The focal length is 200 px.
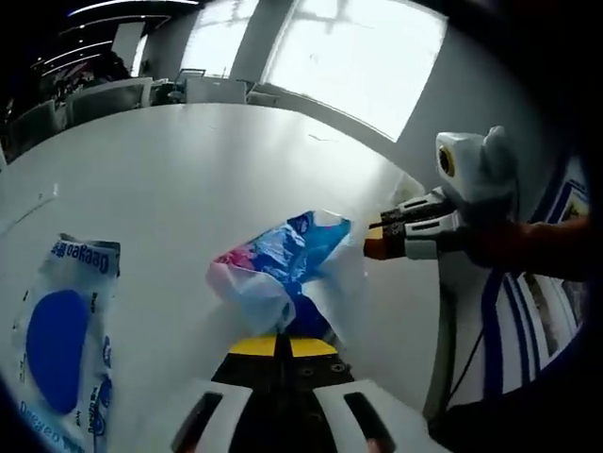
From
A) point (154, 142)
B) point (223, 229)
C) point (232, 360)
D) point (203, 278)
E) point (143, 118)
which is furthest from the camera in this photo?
point (143, 118)

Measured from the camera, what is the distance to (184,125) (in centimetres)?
43.7

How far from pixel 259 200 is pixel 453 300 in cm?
191.7

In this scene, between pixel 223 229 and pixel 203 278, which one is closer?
pixel 203 278

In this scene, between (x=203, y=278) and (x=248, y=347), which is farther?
(x=203, y=278)

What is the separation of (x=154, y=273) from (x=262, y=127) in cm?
56.5

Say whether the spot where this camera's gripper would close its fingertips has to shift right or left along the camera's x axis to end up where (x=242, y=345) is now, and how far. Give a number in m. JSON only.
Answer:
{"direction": "left", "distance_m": 0.024}

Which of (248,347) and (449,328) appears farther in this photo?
(449,328)

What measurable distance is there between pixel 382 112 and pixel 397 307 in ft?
6.65

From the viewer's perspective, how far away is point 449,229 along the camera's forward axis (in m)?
0.13

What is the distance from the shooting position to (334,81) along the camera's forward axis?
1642mm

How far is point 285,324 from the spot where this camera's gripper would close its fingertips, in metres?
0.02

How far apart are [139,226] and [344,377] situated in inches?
9.48

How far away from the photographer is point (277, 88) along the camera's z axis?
2.01 meters

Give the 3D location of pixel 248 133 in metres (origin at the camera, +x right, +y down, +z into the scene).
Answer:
(-0.124, -0.294, 0.485)

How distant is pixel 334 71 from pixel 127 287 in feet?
8.02

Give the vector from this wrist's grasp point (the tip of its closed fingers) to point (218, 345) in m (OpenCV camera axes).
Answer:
(-0.057, 0.032, 0.010)

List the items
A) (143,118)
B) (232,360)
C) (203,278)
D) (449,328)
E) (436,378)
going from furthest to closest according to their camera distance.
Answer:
(449,328), (436,378), (143,118), (203,278), (232,360)

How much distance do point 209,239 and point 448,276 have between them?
1944 mm

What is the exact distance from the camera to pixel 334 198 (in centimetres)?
35.1

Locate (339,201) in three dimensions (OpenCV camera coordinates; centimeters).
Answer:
(8.3, -7.1, 35.1)

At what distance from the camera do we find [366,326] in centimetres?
18.7

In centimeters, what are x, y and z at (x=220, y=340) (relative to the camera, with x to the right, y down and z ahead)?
(-5.8, 7.9, 13.8)

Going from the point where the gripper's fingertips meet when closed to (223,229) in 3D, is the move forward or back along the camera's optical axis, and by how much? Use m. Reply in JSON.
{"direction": "forward", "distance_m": 0.095}

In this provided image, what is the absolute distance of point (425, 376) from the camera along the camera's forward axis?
0.16 m

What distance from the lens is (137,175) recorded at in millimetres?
240

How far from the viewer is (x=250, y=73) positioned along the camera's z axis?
2.02 metres
